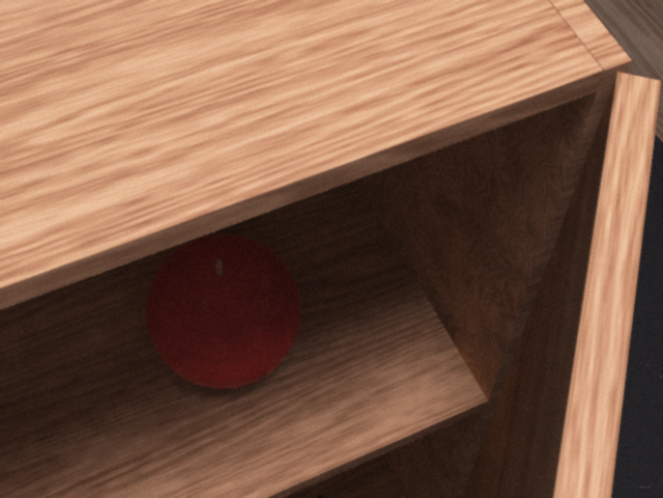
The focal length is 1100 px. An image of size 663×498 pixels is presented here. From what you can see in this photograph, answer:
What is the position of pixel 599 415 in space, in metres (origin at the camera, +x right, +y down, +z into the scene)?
(0.070, 0.043, 0.288)

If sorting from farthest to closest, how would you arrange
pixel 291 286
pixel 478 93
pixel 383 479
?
pixel 383 479
pixel 291 286
pixel 478 93

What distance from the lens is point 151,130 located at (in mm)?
335

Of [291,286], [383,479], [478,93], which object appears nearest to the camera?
[478,93]

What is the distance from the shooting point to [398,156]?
1.116ft

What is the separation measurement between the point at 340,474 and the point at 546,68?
1.649ft

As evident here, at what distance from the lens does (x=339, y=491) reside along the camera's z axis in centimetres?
79.4

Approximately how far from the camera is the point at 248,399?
0.559m

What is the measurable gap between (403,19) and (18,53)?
12.5 cm

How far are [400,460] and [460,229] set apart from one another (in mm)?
299

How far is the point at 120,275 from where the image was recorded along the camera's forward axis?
59.6 centimetres

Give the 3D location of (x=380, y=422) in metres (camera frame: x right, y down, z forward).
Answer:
(0.025, 0.087, 0.554)

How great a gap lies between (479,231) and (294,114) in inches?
6.97

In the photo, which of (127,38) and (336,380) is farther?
(336,380)

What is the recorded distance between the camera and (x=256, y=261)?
1.722ft

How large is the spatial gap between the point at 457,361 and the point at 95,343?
0.618 feet

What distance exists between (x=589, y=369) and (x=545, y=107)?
0.099m

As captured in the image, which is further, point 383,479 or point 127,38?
point 383,479

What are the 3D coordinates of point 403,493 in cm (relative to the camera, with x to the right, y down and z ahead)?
(5.2, 17.6, 79.4)

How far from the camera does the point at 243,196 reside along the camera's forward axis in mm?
323

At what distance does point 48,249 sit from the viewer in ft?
1.020

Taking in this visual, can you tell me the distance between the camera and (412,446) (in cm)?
72.8

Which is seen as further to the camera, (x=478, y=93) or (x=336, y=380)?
(x=336, y=380)
